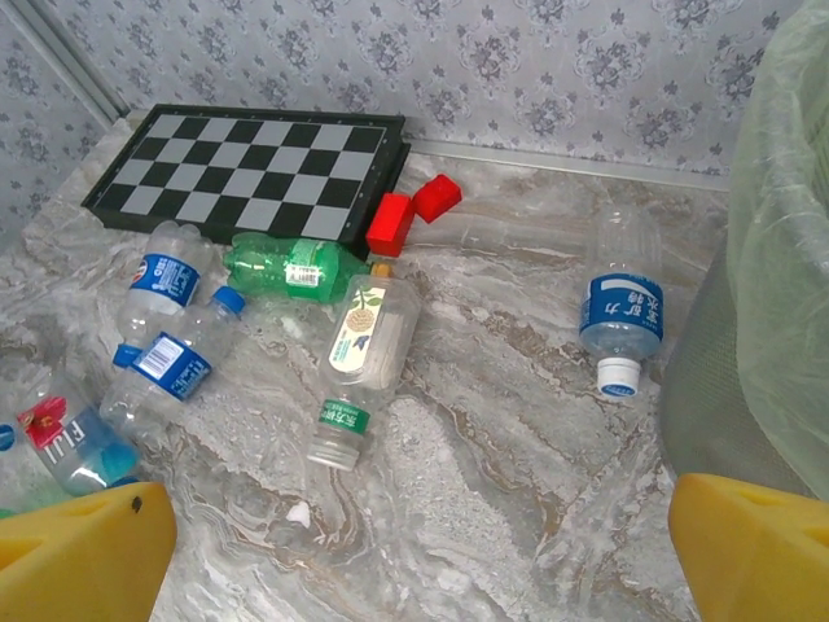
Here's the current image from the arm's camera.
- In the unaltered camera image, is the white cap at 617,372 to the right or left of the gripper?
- Right
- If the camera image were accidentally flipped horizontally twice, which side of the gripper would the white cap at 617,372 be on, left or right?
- Right
